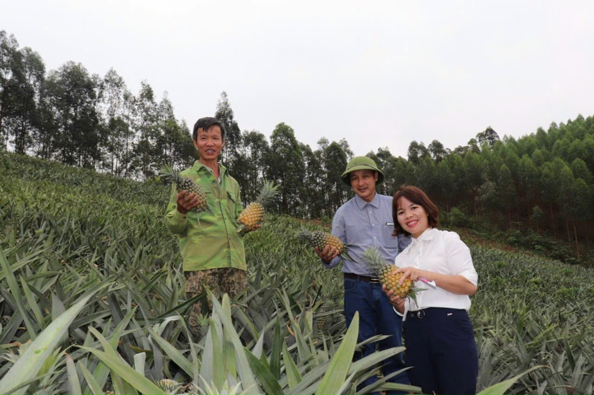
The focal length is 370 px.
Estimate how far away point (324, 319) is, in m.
2.629
